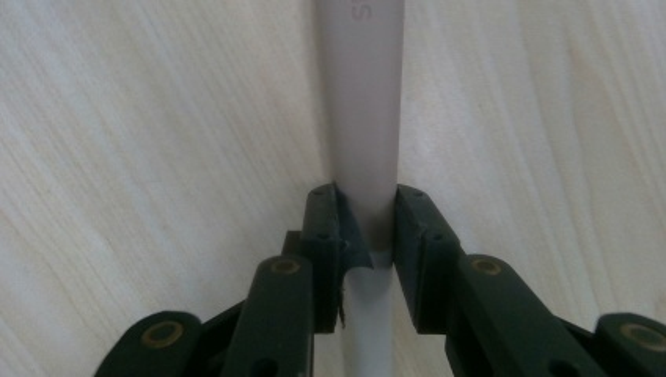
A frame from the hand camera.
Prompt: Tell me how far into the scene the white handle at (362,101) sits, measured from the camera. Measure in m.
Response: 0.08 m

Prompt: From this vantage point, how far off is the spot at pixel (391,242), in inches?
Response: 4 in

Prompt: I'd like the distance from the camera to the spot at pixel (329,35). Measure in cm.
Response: 8 cm

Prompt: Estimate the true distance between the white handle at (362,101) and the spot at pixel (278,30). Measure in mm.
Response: 42 mm

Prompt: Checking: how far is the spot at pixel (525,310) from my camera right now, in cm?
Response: 6 cm

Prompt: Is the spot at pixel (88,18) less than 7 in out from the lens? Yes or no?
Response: yes

